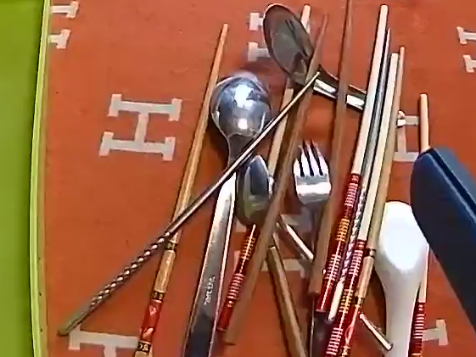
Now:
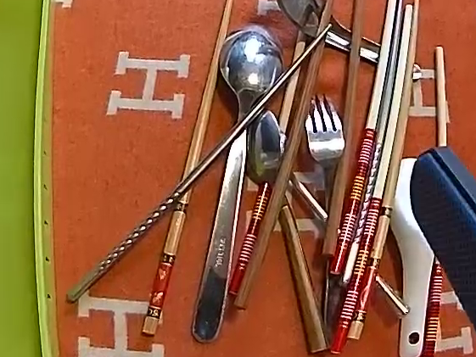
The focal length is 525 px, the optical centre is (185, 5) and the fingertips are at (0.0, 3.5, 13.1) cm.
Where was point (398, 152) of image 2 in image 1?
[382, 194]
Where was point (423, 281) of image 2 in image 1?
[406, 318]
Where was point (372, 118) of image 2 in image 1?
[358, 163]
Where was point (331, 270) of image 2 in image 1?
[316, 309]
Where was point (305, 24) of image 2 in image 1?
[294, 71]
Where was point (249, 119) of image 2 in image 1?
[239, 163]
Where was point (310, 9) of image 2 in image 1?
[299, 57]
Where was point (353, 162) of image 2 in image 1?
[338, 205]
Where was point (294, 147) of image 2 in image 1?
[281, 191]
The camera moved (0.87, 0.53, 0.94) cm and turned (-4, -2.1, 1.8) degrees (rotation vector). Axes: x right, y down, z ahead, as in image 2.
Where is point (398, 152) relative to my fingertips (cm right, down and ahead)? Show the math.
Same point in image 1: (382, 194)
Lens distortion: too large to triangulate
Depth by eye ≈ 28.1 cm
Right of the camera ≈ 12.5 cm
Down from the camera ≈ 8.6 cm
From the fingertips = (right, down, depth) - fingertips = (12.5, 8.6, 28.1) - (0.0, 3.5, 13.1) = (12.5, 5.1, 15.0) cm
Between the fingers? no
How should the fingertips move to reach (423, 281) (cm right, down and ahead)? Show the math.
Same point in image 1: (406, 318)
Lens distortion: too large to triangulate
Depth by eye ≈ 23.7 cm
Right of the camera ≈ 13.1 cm
Down from the camera ≈ 15.1 cm
From the fingertips = (right, down, depth) - fingertips = (13.1, 15.1, 23.7) - (0.0, 3.5, 13.1) = (13.1, 11.6, 10.6) cm
Between the fingers? no
